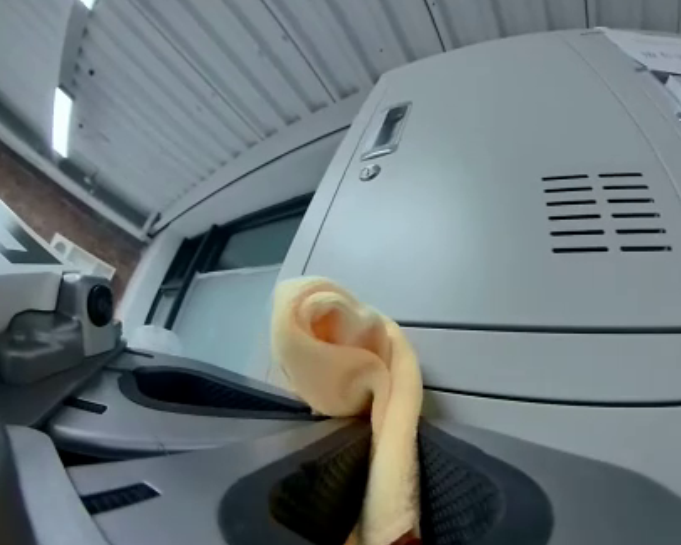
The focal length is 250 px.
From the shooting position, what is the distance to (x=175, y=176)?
9.096 feet

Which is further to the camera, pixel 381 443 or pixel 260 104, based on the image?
pixel 260 104

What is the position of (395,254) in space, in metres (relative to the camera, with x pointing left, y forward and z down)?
(-0.036, 0.165, -0.012)

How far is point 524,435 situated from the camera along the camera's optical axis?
0.074 m

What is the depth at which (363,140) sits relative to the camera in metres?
0.279

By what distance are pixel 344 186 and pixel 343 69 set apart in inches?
62.33

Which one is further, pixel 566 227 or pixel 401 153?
pixel 401 153

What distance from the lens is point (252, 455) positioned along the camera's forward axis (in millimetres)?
63

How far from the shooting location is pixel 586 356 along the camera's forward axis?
0.073m

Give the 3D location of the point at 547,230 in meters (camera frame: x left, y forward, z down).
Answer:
(-0.111, 0.110, -0.025)

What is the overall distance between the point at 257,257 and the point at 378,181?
6.740 ft

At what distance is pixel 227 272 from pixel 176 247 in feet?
5.932

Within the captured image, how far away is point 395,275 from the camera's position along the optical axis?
0.511 feet

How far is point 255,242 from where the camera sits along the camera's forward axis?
2.317 m

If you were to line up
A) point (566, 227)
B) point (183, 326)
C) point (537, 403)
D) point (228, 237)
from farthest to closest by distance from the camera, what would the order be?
1. point (228, 237)
2. point (183, 326)
3. point (566, 227)
4. point (537, 403)

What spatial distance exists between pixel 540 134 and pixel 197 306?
2.682m

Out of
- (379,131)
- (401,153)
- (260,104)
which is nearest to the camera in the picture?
(401,153)

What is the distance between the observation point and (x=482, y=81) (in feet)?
0.729

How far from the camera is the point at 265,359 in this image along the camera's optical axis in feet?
0.608

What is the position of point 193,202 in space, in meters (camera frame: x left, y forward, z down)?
(1.661, 2.723, -0.795)

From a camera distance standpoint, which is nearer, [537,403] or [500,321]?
[537,403]

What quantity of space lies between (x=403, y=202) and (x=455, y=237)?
58mm

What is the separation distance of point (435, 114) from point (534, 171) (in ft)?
0.461
